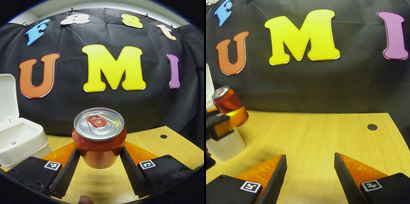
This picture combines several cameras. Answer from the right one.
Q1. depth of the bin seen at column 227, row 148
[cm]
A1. It's 38cm away.

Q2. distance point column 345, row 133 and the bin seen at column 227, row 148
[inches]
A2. I'd say 21in.

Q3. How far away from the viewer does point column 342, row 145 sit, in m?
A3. Estimated at 0.45m.

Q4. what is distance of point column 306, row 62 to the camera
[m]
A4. I'd estimate 0.54m.

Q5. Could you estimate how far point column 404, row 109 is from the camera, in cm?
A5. Close to 56cm.

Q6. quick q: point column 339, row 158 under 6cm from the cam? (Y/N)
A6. N

